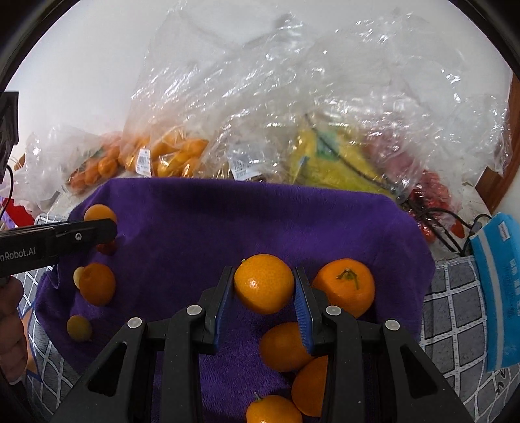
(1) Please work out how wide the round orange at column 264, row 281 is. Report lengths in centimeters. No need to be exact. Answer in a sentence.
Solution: The round orange at column 264, row 281 measures 3 centimeters across.
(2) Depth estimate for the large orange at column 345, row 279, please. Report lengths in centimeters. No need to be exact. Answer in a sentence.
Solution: The large orange at column 345, row 279 sits 11 centimeters from the camera.
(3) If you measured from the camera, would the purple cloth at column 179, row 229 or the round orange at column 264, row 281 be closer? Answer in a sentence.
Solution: Of the purple cloth at column 179, row 229 and the round orange at column 264, row 281, the lower depth value goes to the round orange.
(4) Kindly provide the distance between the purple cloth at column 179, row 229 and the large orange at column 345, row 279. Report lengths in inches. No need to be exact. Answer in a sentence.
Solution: The Euclidean distance from the purple cloth at column 179, row 229 to the large orange at column 345, row 279 measures 6 inches.
